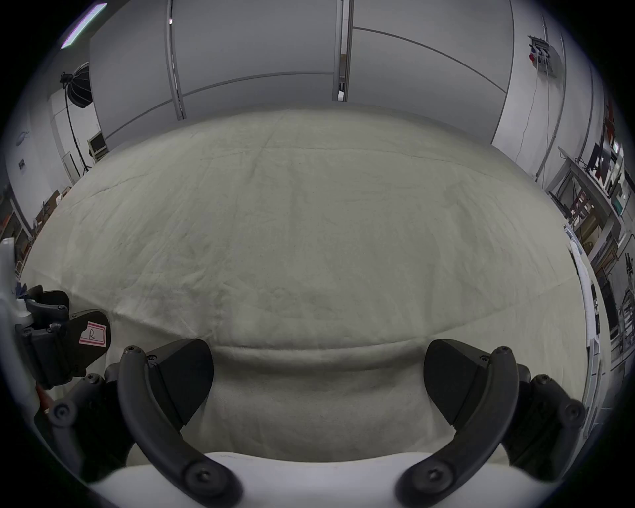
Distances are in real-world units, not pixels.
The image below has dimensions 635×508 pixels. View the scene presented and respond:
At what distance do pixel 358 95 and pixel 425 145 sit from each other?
2.872 feet

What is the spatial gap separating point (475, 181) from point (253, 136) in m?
0.315

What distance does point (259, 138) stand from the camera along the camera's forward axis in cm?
21.7

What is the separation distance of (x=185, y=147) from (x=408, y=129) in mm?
422

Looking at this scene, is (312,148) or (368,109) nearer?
(312,148)

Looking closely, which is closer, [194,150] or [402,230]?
[402,230]

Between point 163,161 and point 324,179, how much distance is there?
10.04 inches

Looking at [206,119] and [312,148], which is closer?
[312,148]

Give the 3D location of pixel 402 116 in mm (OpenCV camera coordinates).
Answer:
(262, -425, 438)

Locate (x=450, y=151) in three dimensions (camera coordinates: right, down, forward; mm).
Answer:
(237, -182, 246)

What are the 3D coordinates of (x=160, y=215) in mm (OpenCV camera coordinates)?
(-140, -35, 128)

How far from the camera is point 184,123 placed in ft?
1.372

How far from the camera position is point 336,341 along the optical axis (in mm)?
84

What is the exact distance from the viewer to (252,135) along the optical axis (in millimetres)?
229

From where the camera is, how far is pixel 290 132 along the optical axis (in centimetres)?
23.2

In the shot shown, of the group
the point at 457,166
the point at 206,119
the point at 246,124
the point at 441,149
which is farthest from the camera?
the point at 206,119

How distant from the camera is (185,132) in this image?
1.009 ft

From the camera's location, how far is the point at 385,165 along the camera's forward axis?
0.172 meters

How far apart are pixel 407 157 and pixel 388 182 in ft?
0.269

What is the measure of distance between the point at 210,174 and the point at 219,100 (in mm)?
1123

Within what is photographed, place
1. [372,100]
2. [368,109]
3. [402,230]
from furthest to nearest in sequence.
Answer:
[372,100], [368,109], [402,230]

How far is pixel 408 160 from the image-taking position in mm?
188

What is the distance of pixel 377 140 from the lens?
22.3 cm
